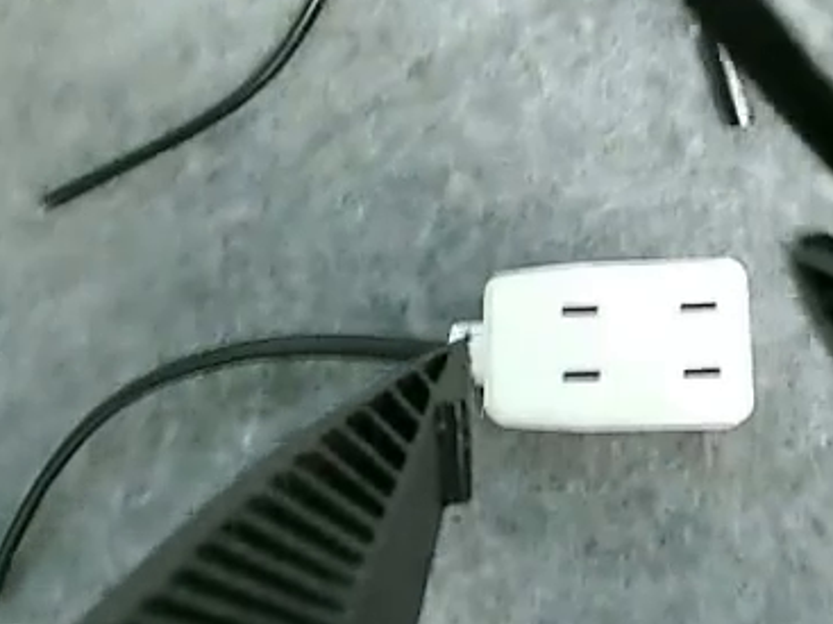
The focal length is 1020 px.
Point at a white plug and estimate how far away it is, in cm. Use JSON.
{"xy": [582, 348], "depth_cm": 18.8}
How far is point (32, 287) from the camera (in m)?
0.226
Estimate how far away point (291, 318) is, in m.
0.214
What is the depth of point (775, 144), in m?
0.206
